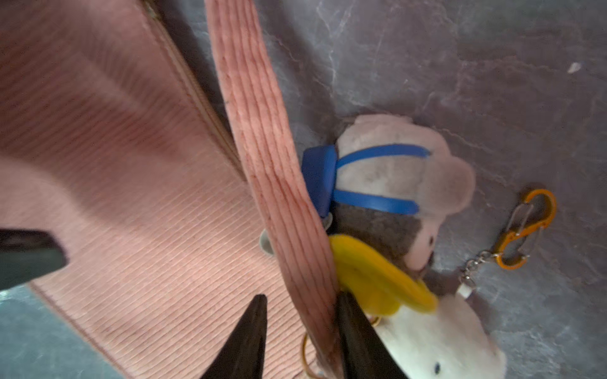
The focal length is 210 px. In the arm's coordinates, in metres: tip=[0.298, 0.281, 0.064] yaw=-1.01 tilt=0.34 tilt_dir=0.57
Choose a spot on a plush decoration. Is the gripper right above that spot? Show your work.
Plush decoration: at (393, 203)
Where the gripper would land: (300, 306)
Error right in the picture ≈ 0.035 m
Error up in the picture ≈ 0.045 m
Picture right, in the arm's axes = (cos(yaw), sin(yaw)) = (cos(-1.01), sin(-1.01)) = (0.532, -0.847)
Picture up, in the arm's axes = (-sin(yaw), cos(yaw)) = (0.847, 0.532)
Move = error right × picture right + error up × picture up = 0.035 × (0.532, -0.847) + 0.045 × (0.847, 0.532) = (0.057, -0.006) m
New position = tip + move = (0.298, 0.281) + (0.057, -0.006) = (0.355, 0.275) m
Distance to move = √(0.057² + (-0.006)²) = 0.057 m
Lined up (within 0.02 m)? 0.057 ≥ 0.02, so no
